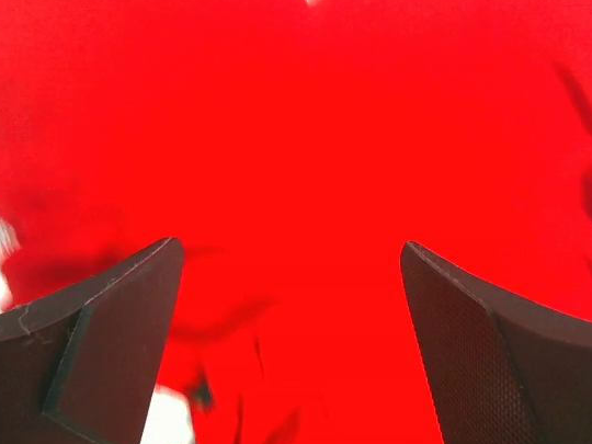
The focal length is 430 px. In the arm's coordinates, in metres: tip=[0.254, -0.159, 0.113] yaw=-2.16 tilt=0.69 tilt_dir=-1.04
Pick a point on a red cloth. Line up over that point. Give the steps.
Red cloth: at (150, 88)
Where the gripper would land: (232, 189)
Gap right in the image ≈ -0.039 m
Gap up in the image ≈ 0.053 m
Image right, in the arm's axes = (cos(yaw), sin(yaw)) = (cos(-2.16), sin(-2.16)) = (-0.556, -0.831)
Image up, in the arm's axes = (-sin(yaw), cos(yaw)) = (0.831, -0.556)
Move = gap right × image right + gap up × image up = -0.039 × (-0.556, -0.831) + 0.053 × (0.831, -0.556) = (0.066, 0.003) m
Goal = tip + move = (0.254, -0.159) + (0.066, 0.003) = (0.320, -0.156) m
Distance to move = √(0.066² + 0.003²) = 0.066 m
Already lined up (within 0.02 m)? 0.066 ≥ 0.02, so no
